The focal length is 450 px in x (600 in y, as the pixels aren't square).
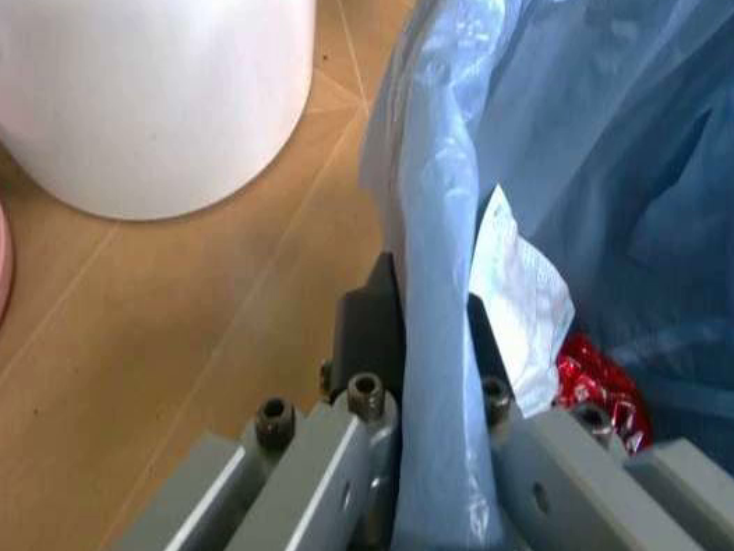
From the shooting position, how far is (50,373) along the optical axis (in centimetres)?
39.1

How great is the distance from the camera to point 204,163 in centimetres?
41.2

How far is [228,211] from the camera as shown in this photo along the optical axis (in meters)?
0.463

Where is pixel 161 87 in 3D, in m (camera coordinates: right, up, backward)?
(-0.153, 0.105, -0.336)

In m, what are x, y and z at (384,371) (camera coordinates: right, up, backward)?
(0.004, -0.015, -0.097)

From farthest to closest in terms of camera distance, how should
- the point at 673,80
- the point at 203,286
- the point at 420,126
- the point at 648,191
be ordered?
the point at 203,286 → the point at 648,191 → the point at 673,80 → the point at 420,126

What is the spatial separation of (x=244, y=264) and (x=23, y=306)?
0.199 meters

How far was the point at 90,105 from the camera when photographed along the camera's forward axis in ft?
1.091

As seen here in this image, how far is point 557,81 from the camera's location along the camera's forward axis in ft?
0.583

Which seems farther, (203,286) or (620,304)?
(203,286)

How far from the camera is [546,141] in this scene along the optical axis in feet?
0.633

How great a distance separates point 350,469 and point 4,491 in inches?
16.16

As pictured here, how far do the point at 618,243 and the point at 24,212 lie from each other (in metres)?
0.506

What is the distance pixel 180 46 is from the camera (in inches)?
12.56

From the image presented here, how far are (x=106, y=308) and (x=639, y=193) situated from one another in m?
0.424

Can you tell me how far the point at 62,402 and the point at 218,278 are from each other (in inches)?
5.98

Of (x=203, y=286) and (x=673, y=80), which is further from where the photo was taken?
(x=203, y=286)

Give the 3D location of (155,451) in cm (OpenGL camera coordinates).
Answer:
(-17.9, -11.2, -38.1)

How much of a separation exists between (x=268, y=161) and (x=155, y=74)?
16.0cm

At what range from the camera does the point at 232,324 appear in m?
0.425

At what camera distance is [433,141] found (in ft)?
0.333

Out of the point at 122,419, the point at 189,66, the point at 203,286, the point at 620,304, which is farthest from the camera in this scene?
the point at 203,286

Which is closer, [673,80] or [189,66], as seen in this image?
[673,80]
